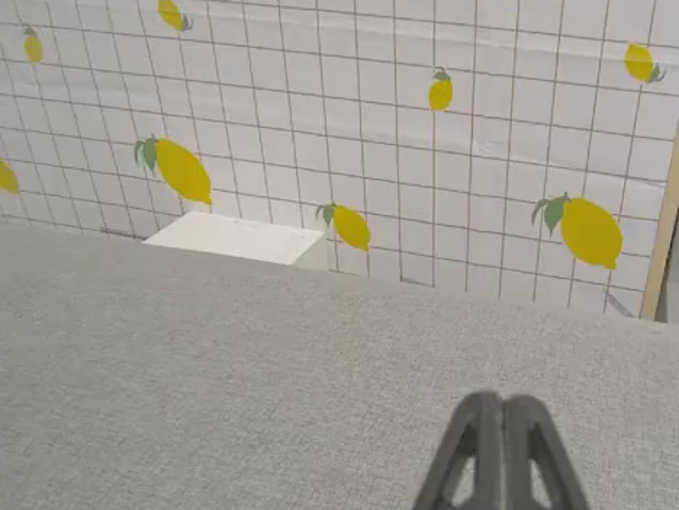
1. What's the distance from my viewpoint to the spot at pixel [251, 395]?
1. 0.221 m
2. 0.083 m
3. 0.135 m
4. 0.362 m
4.
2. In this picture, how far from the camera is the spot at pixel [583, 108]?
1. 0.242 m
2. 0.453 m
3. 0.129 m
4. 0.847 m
4.
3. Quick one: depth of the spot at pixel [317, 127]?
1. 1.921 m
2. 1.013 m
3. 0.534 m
2.
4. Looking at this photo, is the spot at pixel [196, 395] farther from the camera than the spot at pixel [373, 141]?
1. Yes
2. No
2.
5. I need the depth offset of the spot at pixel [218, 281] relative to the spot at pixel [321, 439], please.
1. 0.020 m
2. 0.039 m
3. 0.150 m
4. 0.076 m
3.
